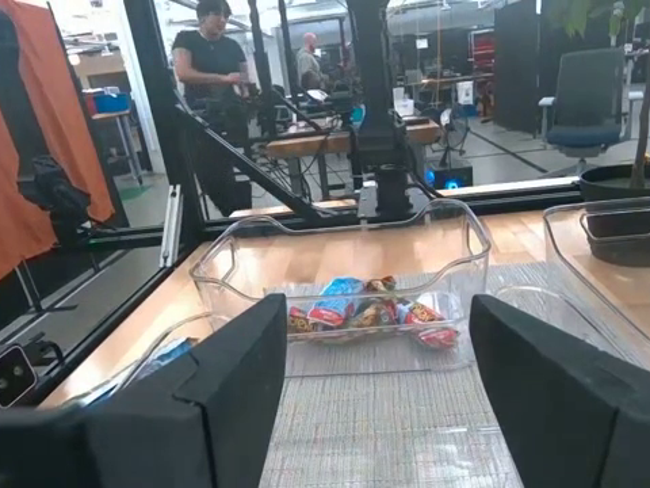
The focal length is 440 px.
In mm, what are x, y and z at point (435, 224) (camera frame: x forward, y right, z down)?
(719, 186, -33)

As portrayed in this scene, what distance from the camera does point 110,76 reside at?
153.97 inches

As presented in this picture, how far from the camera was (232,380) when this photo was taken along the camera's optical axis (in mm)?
63

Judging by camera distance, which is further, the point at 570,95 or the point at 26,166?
the point at 570,95

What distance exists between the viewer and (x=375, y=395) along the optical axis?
355 millimetres

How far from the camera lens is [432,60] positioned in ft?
12.373

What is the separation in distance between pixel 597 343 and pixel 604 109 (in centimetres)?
274.7

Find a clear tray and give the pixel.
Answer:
(336, 258)

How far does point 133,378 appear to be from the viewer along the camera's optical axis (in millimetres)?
402

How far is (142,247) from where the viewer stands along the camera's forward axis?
2.823 ft

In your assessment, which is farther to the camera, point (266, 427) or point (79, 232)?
point (79, 232)

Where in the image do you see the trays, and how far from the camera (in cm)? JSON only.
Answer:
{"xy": [381, 338], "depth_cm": 41.5}

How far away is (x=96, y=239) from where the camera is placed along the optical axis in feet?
2.863

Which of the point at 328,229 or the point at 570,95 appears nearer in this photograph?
the point at 328,229

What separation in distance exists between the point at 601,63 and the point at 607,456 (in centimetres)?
316.9

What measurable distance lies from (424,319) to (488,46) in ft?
13.651

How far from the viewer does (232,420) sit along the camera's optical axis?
6.4cm

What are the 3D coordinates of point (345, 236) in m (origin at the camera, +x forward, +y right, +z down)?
(0.729, 0.036, -0.013)

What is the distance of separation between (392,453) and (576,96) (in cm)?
298.6
